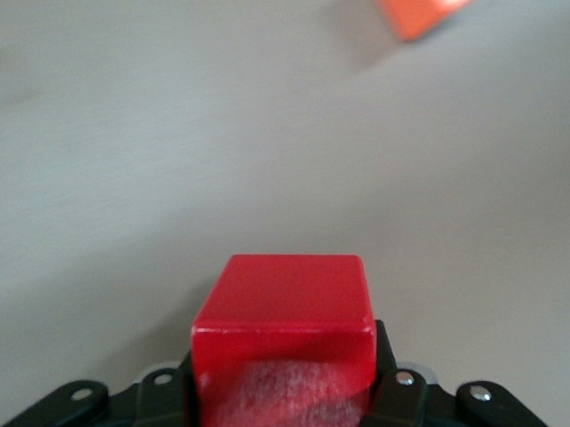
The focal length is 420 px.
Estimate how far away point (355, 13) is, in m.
0.278
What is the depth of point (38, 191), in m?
0.205
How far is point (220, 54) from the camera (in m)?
0.243
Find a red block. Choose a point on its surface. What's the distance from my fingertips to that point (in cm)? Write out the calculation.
Where the fingertips would meet: at (294, 341), depth: about 16.4 cm
Red block: at (285, 329), depth: about 10.8 cm
Forward = object depth - fingertip depth = 10.8 - 16.4 = -5.6 cm
Right of the fingertips: about 0.1 cm
Down from the fingertips: about -2.4 cm
Straight-line distance = sqrt(forward^2 + right^2 + down^2) = sqrt((-5.6)^2 + 0.1^2 + (-2.4)^2) = 6.1 cm
